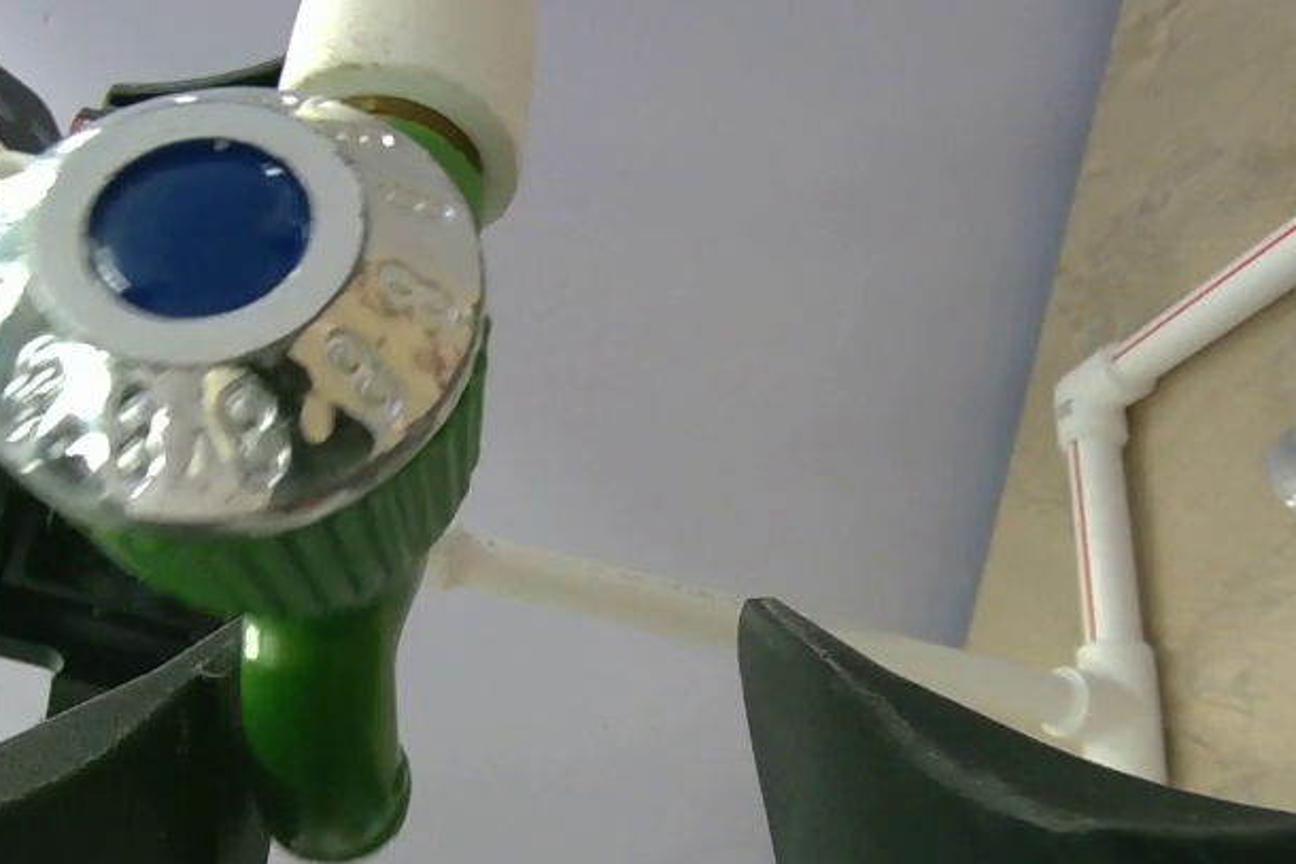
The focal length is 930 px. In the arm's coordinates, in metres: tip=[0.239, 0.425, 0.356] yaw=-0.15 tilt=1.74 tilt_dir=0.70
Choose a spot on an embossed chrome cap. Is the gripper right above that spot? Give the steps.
Embossed chrome cap: pixel (219, 308)
Spot straight below the gripper: right of the picture
Gap right in the picture ≈ 0.037 m, after correcting for the viewing angle (in raw pixels, the point is left of the landing spot)
Gap up in the picture ≈ -0.067 m
Picture right, in the arm's axes = (cos(yaw), sin(yaw)) = (cos(-0.15), sin(-0.15)) = (0.989, -0.149)
Picture up, in the arm's axes = (-sin(yaw), cos(yaw)) = (0.149, 0.989)
Move = gap right * picture right + gap up * picture up = 0.037 * (0.989, -0.149) + (-0.067) * (0.149, 0.989) = (0.027, -0.072) m
Goal = tip + move = (0.239, 0.425) + (0.027, -0.072) = (0.266, 0.353) m
Distance to move = sqrt(0.027^2 + (-0.072)^2) = 0.077 m
Lined up (within 0.02 m)? 0.077 >= 0.02, so no
